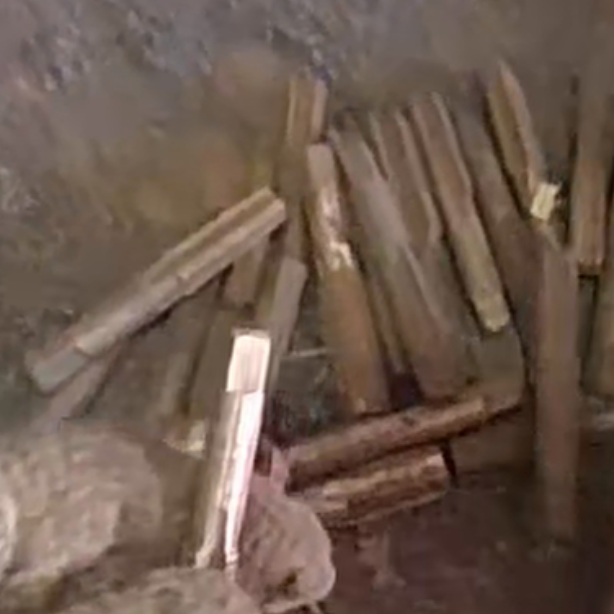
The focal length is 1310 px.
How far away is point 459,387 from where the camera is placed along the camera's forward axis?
18.33 inches

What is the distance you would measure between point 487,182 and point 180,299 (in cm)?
12.7

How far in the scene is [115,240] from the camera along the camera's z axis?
51.8 cm

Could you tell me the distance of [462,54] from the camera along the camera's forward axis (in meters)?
0.532

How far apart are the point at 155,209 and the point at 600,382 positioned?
0.185 m

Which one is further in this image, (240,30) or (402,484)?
(240,30)

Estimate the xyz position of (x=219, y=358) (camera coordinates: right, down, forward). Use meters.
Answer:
(-0.031, 0.018, 0.482)

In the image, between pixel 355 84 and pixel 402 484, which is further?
pixel 355 84

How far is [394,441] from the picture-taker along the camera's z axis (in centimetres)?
46.6

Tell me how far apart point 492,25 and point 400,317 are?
14.4cm

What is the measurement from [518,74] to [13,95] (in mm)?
208

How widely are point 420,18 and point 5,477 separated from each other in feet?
1.083

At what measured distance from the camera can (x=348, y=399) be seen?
1.554ft

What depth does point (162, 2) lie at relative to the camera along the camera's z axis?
21.85 inches

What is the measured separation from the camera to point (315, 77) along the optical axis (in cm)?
53.1

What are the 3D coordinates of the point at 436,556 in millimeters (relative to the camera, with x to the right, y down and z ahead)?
(45, 85, 456)

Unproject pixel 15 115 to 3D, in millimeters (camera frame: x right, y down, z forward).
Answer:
(-118, -79, 542)

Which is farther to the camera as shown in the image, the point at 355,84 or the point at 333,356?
the point at 355,84

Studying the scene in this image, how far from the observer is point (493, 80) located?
0.524 m

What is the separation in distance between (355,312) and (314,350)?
0.020 m

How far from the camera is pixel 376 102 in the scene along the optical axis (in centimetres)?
52.8
